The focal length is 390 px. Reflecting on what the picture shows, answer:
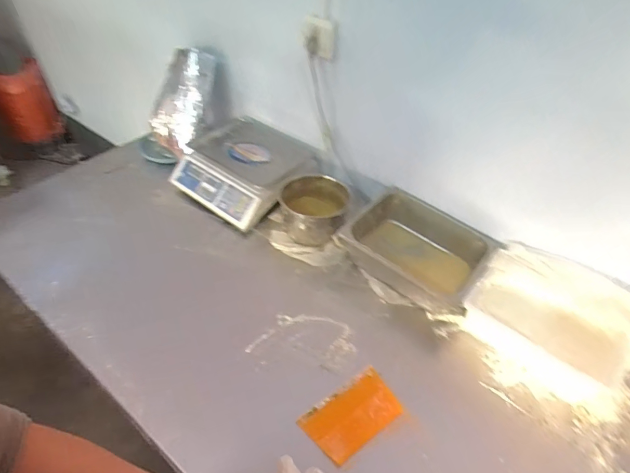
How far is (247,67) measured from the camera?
120.7 cm

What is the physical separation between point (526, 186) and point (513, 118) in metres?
0.18

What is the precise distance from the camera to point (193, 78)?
1.20 meters

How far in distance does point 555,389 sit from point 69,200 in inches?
56.28

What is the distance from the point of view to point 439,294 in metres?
0.91

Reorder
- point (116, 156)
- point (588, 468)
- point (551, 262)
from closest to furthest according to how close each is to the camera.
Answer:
1. point (588, 468)
2. point (551, 262)
3. point (116, 156)

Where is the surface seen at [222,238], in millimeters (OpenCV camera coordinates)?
(-262, 7, 1121)

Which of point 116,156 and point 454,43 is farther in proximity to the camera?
point 116,156

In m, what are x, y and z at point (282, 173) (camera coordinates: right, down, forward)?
(-0.090, -0.174, 1.107)

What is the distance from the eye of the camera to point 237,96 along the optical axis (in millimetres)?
1277

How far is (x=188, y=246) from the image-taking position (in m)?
1.16

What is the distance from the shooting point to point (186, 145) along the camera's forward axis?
1.23m

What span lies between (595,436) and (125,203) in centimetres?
136.0

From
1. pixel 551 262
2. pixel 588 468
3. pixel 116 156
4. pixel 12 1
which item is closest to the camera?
pixel 588 468

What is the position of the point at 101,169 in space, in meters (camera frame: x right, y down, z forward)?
(-0.692, -0.217, 1.297)

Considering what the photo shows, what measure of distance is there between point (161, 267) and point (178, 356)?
1.075ft

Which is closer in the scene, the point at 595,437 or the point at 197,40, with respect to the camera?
the point at 595,437

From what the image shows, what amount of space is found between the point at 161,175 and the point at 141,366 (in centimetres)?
64.3

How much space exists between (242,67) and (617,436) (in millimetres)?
1293

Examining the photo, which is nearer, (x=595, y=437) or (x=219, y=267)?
(x=595, y=437)

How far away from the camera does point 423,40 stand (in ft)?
3.61

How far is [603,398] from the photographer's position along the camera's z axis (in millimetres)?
778

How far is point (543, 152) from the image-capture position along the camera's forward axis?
95.5 cm
